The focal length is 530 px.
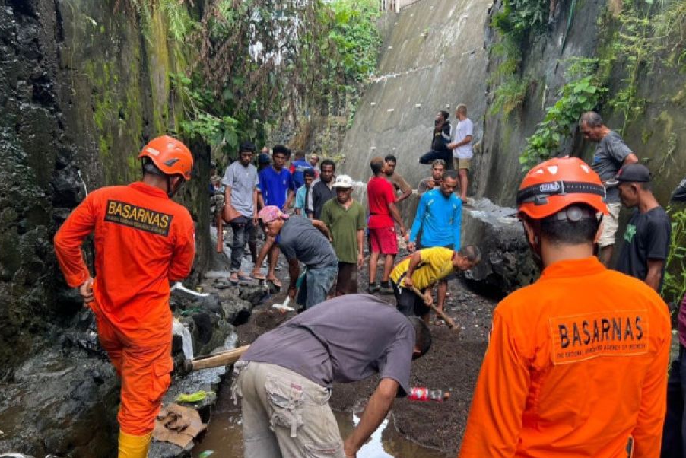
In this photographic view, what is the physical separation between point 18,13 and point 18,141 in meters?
0.83

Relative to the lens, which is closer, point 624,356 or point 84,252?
point 624,356

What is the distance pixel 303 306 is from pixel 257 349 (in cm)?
344

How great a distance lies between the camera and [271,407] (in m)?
2.35

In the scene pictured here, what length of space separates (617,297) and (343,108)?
19.7 metres

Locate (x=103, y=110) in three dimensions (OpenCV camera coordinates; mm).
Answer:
(-2091, -1040, 4728)

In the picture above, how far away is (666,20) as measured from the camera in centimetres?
523

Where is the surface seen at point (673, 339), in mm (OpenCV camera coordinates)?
(2596, 869, 4040)

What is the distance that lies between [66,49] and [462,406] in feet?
13.9

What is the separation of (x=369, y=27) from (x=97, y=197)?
2099 centimetres

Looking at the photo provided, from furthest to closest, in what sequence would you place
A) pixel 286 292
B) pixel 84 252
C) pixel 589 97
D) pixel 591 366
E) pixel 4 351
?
pixel 286 292
pixel 589 97
pixel 84 252
pixel 4 351
pixel 591 366

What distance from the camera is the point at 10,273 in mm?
3474

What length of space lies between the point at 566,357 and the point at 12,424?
2.96 metres

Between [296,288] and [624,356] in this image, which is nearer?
[624,356]

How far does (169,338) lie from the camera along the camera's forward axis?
3.34 meters

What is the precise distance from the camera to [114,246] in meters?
3.13

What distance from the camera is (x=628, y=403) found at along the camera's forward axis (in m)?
1.67

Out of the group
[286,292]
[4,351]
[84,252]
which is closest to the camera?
[4,351]

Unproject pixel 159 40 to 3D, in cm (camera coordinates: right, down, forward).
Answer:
(-216, -222, 629)

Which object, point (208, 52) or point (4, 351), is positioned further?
point (208, 52)

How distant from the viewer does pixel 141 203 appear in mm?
3132

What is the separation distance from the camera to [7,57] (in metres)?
3.42

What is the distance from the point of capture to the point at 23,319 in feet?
11.8
